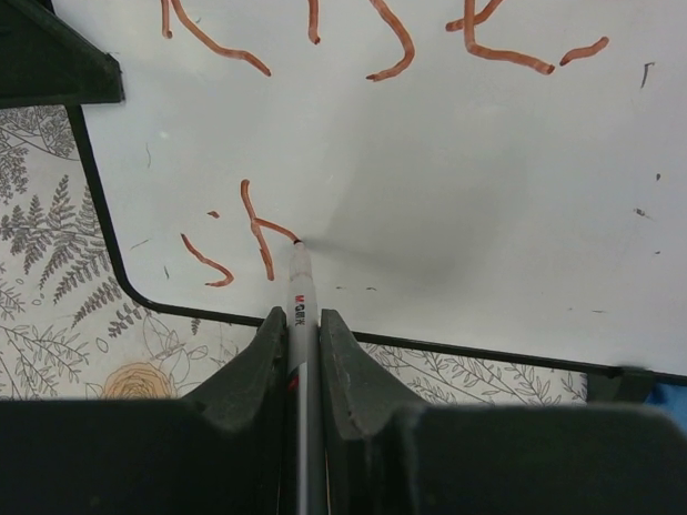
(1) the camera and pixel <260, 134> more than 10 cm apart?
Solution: yes
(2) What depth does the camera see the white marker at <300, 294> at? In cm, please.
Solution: 16 cm
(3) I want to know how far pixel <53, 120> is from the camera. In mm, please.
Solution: 284 mm
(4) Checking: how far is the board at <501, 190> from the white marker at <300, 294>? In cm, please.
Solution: 9 cm
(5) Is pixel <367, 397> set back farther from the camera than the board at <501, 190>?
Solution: no
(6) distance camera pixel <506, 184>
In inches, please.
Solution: 7 in
